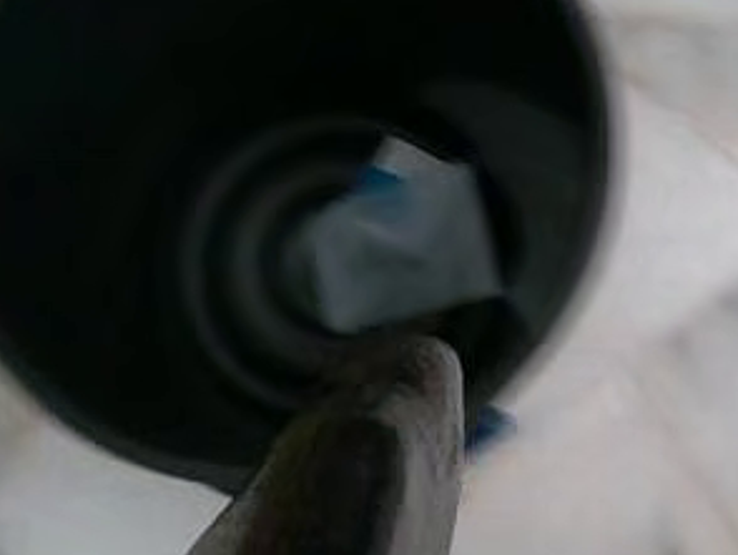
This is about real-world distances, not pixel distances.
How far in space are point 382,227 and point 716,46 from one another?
278mm

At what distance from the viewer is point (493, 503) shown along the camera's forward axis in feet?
2.20

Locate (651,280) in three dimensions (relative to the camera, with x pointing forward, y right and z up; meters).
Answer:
(0.687, 0.194, -0.002)

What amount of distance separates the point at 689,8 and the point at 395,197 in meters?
0.26

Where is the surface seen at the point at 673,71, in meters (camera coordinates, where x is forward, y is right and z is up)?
(0.714, 0.218, 0.149)

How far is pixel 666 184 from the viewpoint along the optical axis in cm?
69.7

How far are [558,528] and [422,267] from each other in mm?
197

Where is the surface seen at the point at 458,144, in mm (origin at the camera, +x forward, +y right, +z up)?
(681, 59, 89)

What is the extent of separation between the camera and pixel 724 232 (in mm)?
689

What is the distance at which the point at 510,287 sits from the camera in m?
0.67

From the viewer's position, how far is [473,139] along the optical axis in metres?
0.67

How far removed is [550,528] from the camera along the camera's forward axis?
0.67 m

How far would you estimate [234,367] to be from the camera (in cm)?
67.8

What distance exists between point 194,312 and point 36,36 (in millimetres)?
246

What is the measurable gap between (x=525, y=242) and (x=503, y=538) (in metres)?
0.20

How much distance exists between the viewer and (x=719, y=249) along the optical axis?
2.254 feet

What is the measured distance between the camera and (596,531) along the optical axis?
2.178ft
